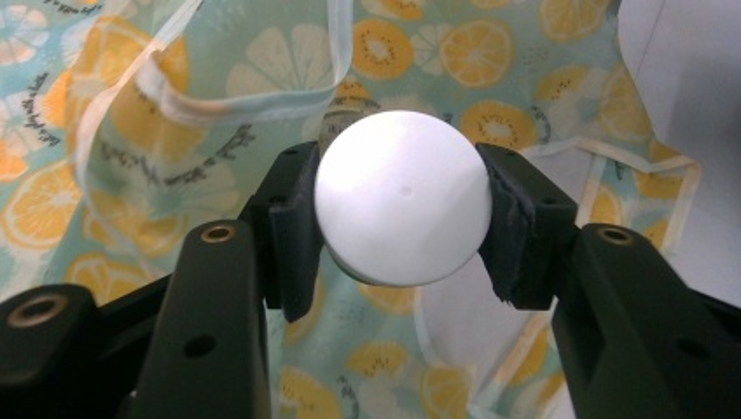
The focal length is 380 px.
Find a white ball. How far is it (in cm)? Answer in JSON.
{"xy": [402, 194], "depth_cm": 7.7}
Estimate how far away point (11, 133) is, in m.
0.206
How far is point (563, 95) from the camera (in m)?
0.236
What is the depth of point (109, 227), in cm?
11.9
